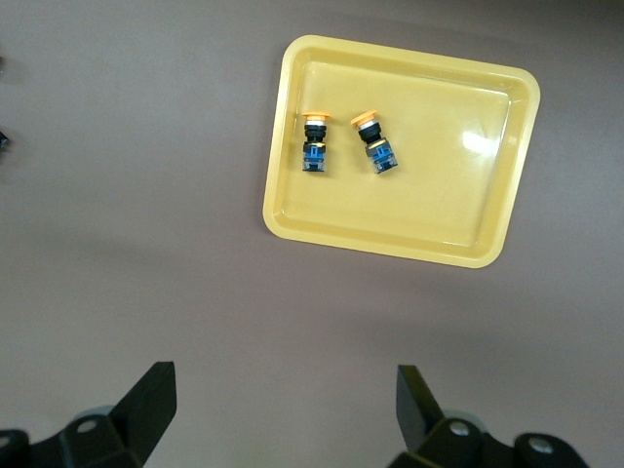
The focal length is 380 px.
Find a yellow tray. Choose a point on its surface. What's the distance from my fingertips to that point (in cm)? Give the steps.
Where the fingertips would meet: pixel (289, 372), depth: about 16.4 cm
Yellow tray: pixel (455, 117), depth: about 51.0 cm
Ahead = object depth - fingertip depth = 51.0 - 16.4 = 34.6 cm
Right of the fingertips: about 20.3 cm
Down from the fingertips: about -22.0 cm
Distance = sqrt(ahead^2 + right^2 + down^2) = sqrt(34.6^2 + 20.3^2 + (-22.0)^2) = 45.8 cm
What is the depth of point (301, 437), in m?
0.608
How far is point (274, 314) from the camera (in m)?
0.572
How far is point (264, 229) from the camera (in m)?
0.549
